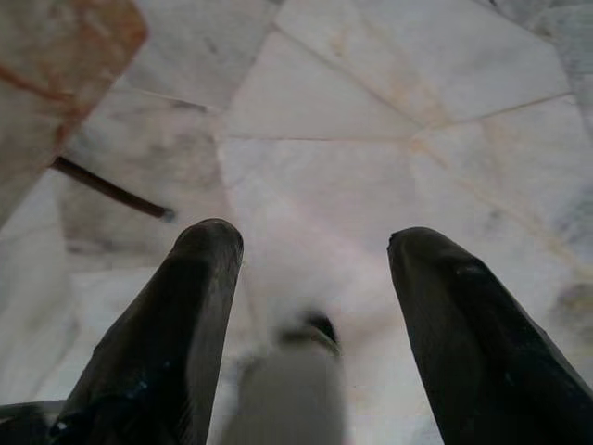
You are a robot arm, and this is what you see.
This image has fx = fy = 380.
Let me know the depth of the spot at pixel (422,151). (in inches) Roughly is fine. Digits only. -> 26
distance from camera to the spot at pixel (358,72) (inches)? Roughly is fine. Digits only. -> 26
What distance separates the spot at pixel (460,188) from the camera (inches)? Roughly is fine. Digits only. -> 25
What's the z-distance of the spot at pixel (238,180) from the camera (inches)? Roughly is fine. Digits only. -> 26
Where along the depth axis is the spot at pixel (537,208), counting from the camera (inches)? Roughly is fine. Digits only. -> 25
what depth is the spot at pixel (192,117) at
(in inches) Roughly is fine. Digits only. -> 27
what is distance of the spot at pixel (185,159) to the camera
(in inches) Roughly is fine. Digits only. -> 27
